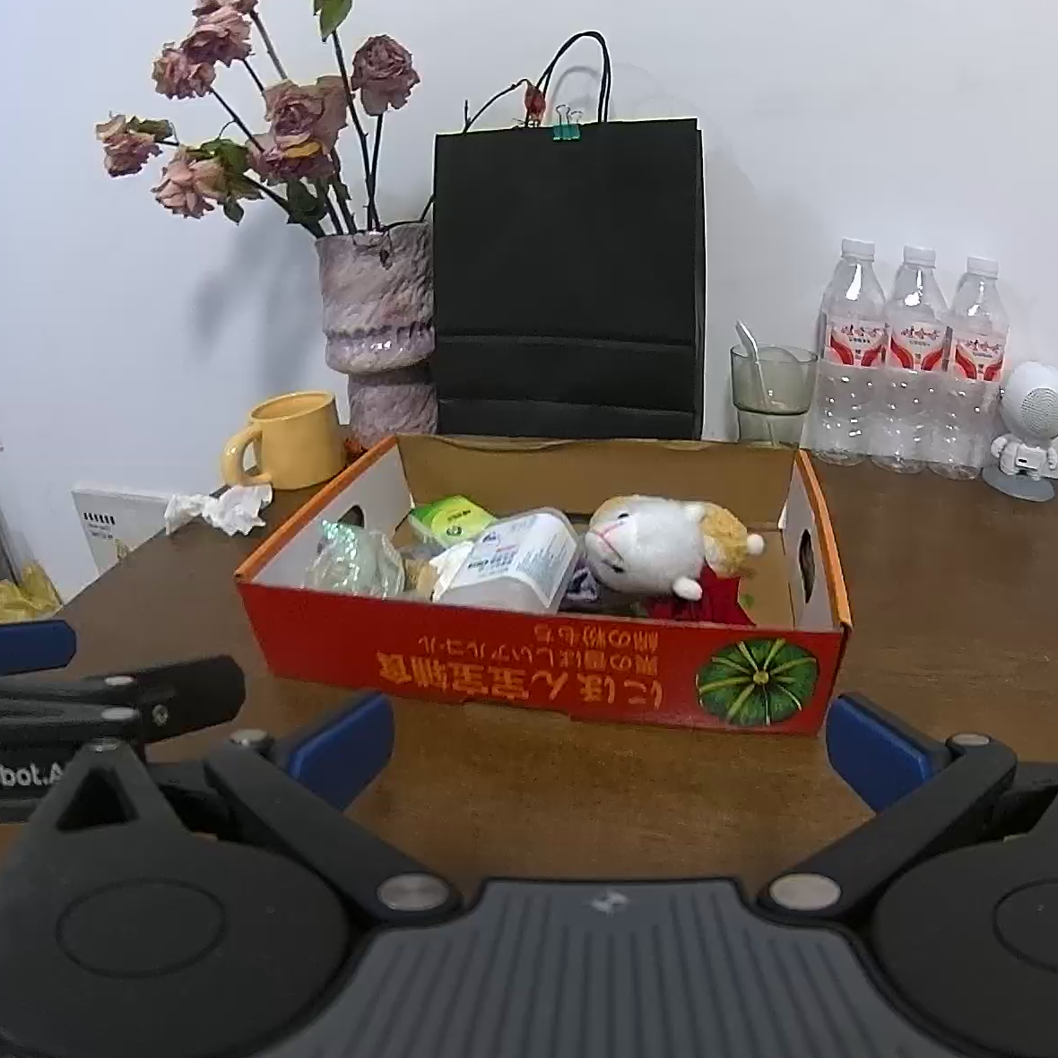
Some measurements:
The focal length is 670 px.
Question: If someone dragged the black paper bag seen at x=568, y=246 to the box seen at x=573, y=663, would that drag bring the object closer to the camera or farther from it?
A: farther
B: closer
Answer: B

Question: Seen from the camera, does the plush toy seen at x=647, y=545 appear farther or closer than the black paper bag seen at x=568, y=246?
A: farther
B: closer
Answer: B

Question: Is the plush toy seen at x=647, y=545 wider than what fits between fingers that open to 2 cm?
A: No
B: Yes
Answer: B

